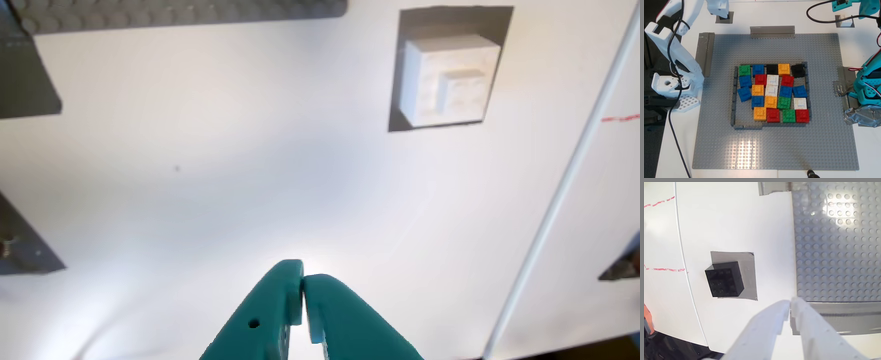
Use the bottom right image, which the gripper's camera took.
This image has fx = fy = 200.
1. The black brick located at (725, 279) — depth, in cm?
20.1 cm
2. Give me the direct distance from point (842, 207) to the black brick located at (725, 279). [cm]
13.6 cm
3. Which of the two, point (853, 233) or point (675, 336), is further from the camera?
Point (675, 336)
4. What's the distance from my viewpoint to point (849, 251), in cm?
18.4 cm
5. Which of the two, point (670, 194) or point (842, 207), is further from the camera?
Point (670, 194)
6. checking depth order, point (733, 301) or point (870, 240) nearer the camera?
Point (870, 240)
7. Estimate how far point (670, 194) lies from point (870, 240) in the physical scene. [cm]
23.3 cm
